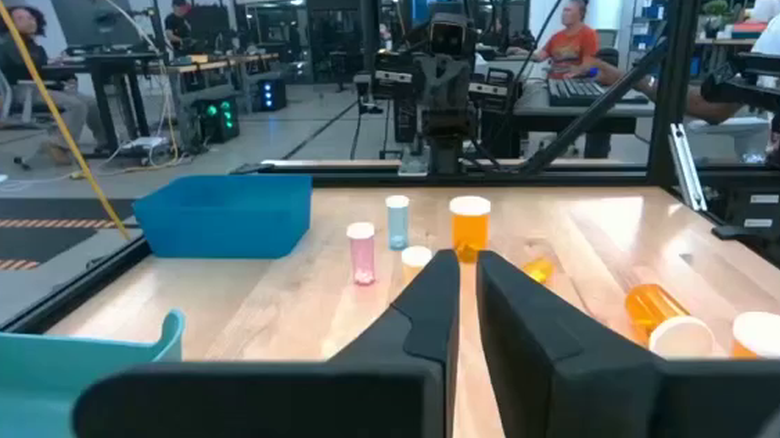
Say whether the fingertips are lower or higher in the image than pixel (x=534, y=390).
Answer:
Higher
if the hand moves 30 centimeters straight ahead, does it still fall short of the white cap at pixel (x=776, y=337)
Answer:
No
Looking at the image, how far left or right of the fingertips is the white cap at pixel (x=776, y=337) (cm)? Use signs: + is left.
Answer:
-20.3
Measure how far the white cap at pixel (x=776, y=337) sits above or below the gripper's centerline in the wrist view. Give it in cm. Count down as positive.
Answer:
12.0
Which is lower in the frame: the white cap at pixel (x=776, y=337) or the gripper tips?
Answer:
The white cap at pixel (x=776, y=337)
